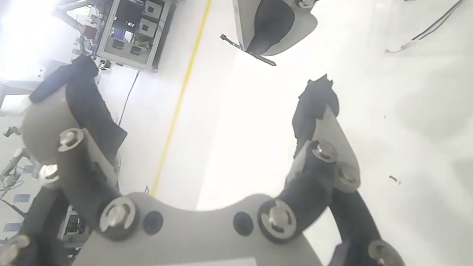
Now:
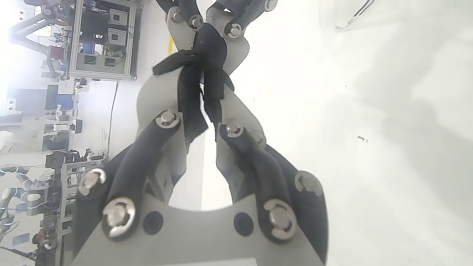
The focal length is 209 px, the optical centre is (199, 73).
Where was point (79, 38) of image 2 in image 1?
[112, 22]
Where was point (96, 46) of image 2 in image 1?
[126, 33]
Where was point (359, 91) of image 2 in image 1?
[402, 125]
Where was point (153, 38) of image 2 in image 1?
[179, 39]
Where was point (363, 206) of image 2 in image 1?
hidden
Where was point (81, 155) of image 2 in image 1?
hidden
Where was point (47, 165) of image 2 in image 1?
hidden
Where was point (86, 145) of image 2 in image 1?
hidden
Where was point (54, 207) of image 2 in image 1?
hidden
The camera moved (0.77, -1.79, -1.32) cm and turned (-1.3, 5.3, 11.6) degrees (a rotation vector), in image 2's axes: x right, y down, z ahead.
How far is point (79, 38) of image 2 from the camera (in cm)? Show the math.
In image 1: (112, 22)
Lens distortion: small
Without the rotation = (112, 22) rotated by (1.3, -5.3, -11.6) degrees = (78, 36)
Disparity in y = 36 - 38 = -2 px, too small to triangulate
Depth ~ 306.6 cm
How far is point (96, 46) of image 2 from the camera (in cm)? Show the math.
In image 1: (126, 33)
Lens distortion: small
Without the rotation = (126, 33) rotated by (1.3, -5.3, -11.6) degrees = (96, 45)
Disparity in y = 45 - 46 = -1 px, too small to triangulate
Depth ~ 313.9 cm
